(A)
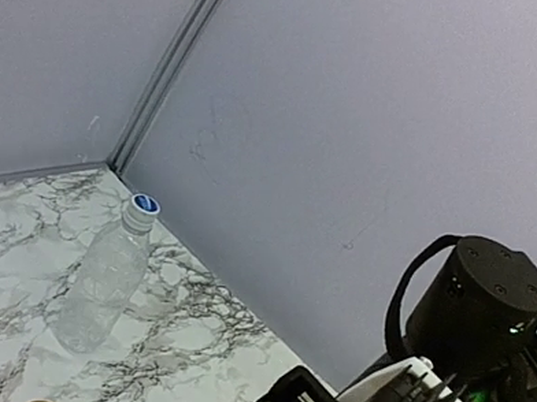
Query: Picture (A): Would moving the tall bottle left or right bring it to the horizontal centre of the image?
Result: right
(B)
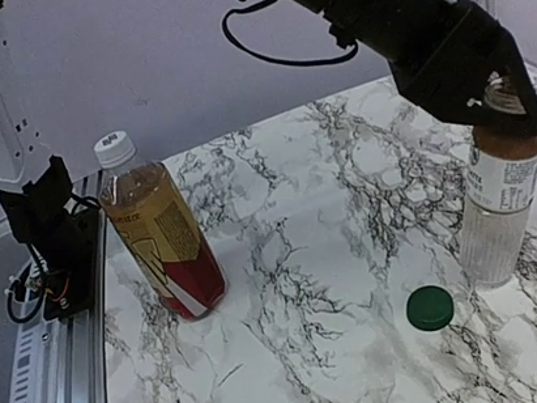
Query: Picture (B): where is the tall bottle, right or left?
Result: left
